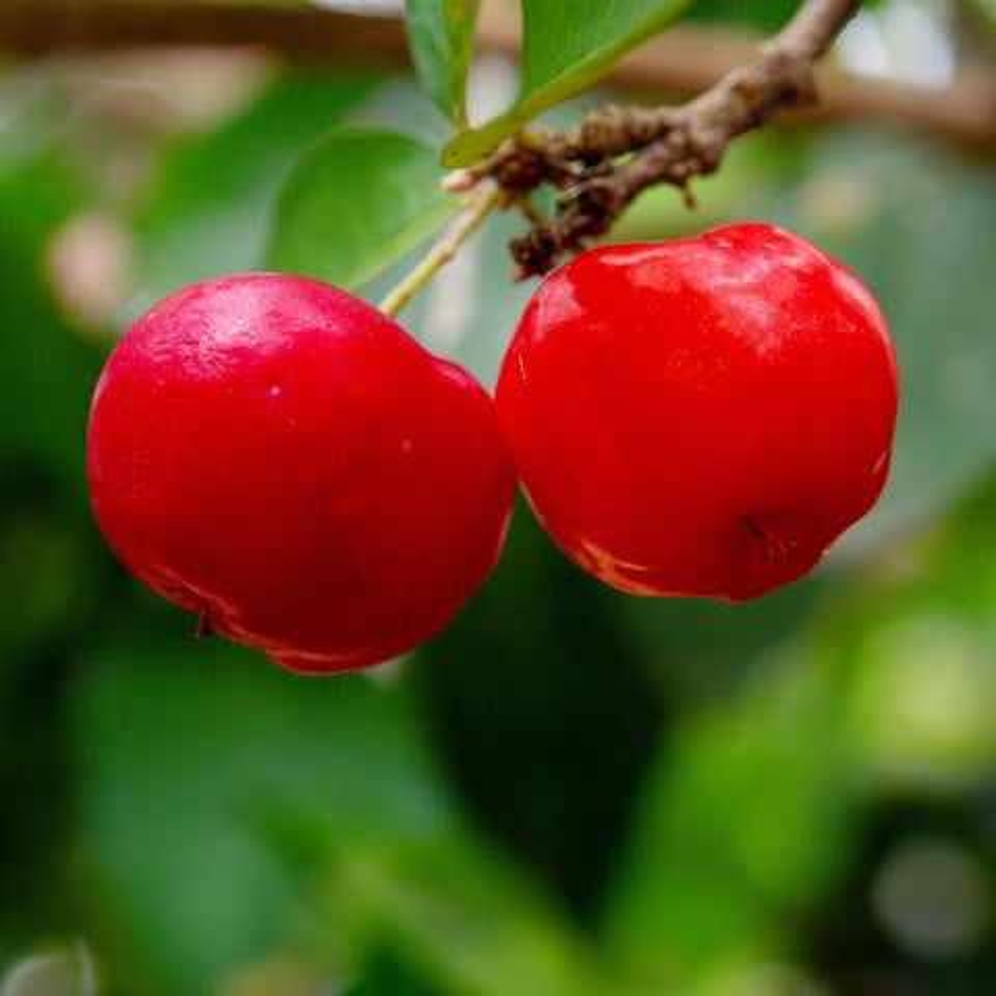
What's the red acerola cherry near (295, 469)'s width?
2.2 centimeters
How long is the pair of red cherries near (424, 461) in actual size?
4.2 centimeters
